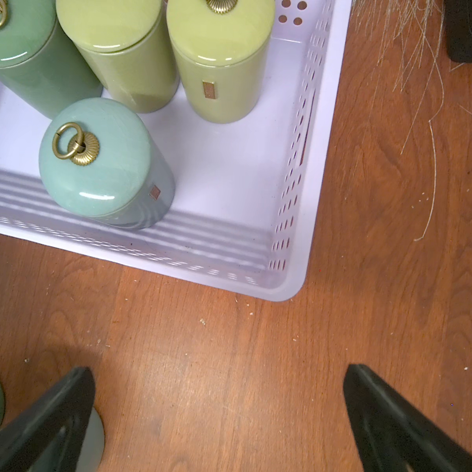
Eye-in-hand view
<question>For the blue-green tea canister @ (105, 172) to end up at the yellow-green tea canister @ (221, 32), does it shift right or left?</question>
<answer>Right.</answer>
<question>Picture-wise, is the yellow-green tea canister @ (221, 32) up or down from the blue-green tea canister @ (105, 172)?</question>
<answer>Up.</answer>
